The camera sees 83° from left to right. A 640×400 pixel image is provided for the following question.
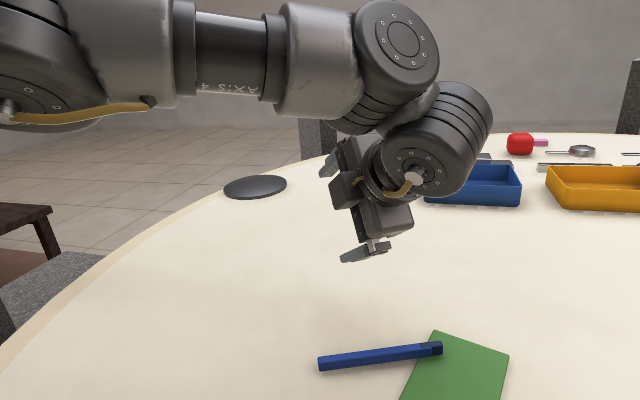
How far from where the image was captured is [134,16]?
0.20 metres

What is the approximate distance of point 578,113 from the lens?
4445 millimetres

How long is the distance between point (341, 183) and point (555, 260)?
377 millimetres

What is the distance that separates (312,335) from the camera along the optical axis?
431 mm

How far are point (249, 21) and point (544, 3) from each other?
202.03 inches

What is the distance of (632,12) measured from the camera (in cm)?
394.0

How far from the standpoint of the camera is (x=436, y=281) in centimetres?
50.9

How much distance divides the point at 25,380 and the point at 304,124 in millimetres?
1307

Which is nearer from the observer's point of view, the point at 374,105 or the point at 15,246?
the point at 374,105

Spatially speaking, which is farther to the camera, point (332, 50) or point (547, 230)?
point (547, 230)

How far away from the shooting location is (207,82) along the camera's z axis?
0.790ft

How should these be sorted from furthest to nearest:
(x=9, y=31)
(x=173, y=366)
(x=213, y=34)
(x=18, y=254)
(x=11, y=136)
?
(x=11, y=136) > (x=18, y=254) > (x=173, y=366) > (x=213, y=34) > (x=9, y=31)

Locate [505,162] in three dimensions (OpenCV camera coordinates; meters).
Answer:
(0.457, -0.092, 0.898)

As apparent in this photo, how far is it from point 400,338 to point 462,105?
26.9cm

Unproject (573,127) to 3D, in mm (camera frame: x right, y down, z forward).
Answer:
(3027, -866, 4346)

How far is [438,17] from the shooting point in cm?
448.5

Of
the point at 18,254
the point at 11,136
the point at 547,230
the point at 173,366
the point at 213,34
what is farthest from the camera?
the point at 11,136

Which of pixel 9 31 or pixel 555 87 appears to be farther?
pixel 555 87

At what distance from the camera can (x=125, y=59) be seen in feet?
0.68

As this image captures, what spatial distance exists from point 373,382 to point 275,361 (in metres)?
0.11

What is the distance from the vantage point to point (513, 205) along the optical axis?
703mm

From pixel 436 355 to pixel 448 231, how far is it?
0.967ft

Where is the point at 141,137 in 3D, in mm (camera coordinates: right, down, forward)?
(-2842, -995, 5795)
